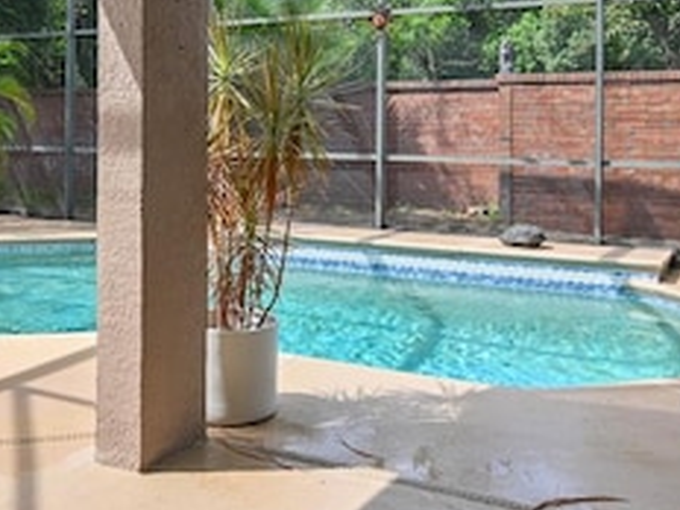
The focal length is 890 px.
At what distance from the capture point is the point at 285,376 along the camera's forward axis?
13.9 feet

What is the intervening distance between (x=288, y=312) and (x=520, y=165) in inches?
123

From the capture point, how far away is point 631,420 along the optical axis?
379 centimetres

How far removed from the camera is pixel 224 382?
3.48m

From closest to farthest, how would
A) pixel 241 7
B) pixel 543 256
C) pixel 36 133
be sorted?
1. pixel 241 7
2. pixel 543 256
3. pixel 36 133

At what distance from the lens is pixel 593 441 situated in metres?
3.51

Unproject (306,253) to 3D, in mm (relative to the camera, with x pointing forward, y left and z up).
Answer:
(8615, 353, 42)

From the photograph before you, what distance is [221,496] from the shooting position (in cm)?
284

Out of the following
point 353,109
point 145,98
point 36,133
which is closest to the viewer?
point 145,98

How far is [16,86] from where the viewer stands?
31.3 feet

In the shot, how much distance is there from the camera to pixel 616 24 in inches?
376

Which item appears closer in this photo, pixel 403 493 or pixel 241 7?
pixel 403 493

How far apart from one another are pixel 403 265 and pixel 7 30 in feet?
20.5

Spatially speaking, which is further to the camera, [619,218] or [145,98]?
[619,218]

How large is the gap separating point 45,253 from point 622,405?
617 cm

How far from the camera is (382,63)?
9.06 metres

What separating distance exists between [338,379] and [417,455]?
0.97 metres

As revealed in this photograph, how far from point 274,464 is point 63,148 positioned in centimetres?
846

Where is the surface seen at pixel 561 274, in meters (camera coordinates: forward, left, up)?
(7.65, -1.79, -0.12)

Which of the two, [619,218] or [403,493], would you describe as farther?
[619,218]

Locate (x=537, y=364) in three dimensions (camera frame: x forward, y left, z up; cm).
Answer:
(592, -122, -66)

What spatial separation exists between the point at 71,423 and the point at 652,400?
245 centimetres

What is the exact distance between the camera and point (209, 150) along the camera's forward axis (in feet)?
11.4
